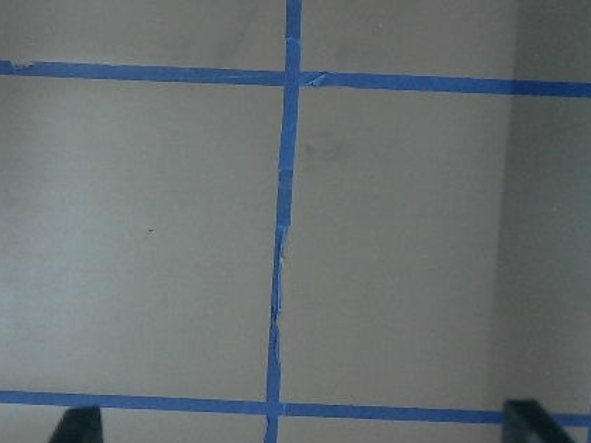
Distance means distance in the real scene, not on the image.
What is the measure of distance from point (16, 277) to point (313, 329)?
218mm

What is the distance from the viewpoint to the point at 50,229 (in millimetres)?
456

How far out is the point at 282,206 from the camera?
461 millimetres

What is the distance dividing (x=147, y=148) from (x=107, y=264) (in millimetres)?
89

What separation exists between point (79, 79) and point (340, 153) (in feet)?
0.613

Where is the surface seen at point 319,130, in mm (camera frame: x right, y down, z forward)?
(17, -63, 450)

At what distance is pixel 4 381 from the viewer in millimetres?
479

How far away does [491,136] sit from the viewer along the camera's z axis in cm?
45.7

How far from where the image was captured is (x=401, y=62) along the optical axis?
0.443m

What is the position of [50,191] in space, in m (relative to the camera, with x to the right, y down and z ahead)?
(-0.173, -0.021, 0.449)

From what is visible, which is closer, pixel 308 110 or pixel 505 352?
pixel 308 110

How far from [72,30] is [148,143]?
91mm

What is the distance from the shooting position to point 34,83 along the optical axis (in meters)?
0.432

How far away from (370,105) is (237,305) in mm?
171

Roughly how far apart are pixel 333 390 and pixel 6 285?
250mm

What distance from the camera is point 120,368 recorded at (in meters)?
0.482

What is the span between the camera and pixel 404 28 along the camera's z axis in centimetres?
43.7

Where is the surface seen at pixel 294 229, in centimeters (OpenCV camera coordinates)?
(-0.1, 0.5, 46.5)

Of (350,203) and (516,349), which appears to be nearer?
(350,203)

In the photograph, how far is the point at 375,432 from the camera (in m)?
0.503
